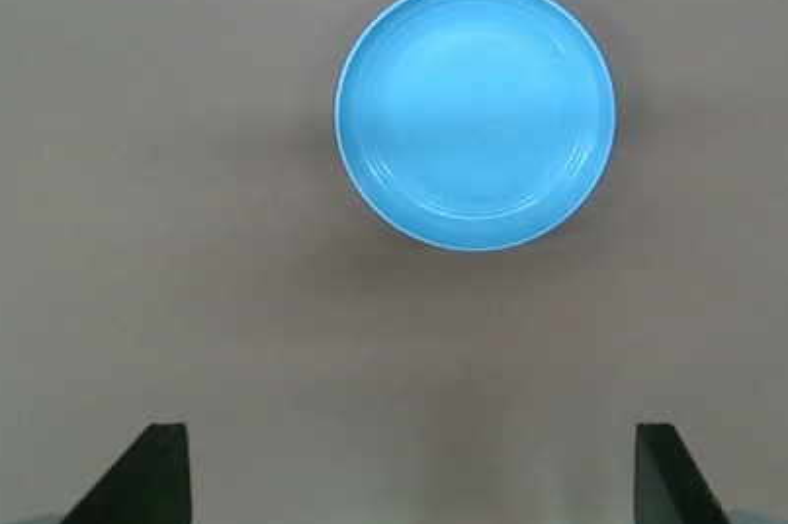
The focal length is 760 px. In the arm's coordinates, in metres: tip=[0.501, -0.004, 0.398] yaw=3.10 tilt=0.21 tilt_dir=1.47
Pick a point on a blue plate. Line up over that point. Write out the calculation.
Blue plate: pixel (476, 116)
Where the gripper would land: (453, 76)
Gap right in the picture ≈ 0.015 m
Gap up in the picture ≈ -0.029 m
Picture right, in the arm's axes = (cos(yaw), sin(yaw)) = (cos(3.10), sin(3.10)) = (-0.999, 0.042)
Picture up, in the arm's axes = (-sin(yaw), cos(yaw)) = (-0.042, -0.999)
Move = gap right · picture right + gap up · picture up = 0.015 · (-0.999, 0.042) + (-0.029) · (-0.042, -0.999) = (-0.014, 0.030) m
New position = tip + move = (0.501, -0.004) + (-0.014, 0.030) = (0.487, 0.026) m
Distance to move = √((-0.014)² + 0.030²) = 0.033 m
Lined up already (within 0.02 m)? 0.033 ≥ 0.02, so no
